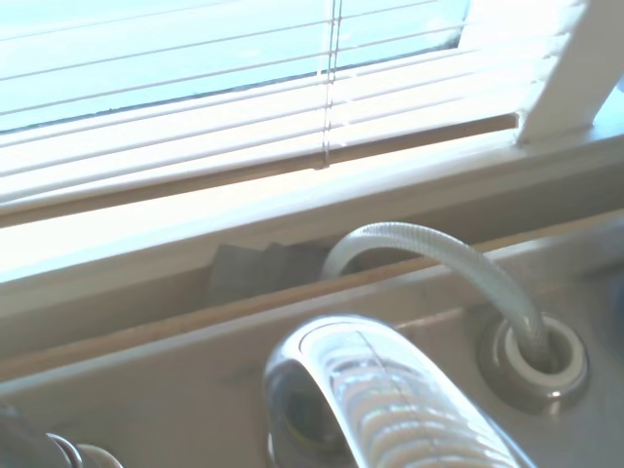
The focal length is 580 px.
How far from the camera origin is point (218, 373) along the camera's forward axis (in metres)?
0.26

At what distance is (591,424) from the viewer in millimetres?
264

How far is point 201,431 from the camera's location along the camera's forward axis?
250 millimetres

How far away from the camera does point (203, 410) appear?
0.837 feet
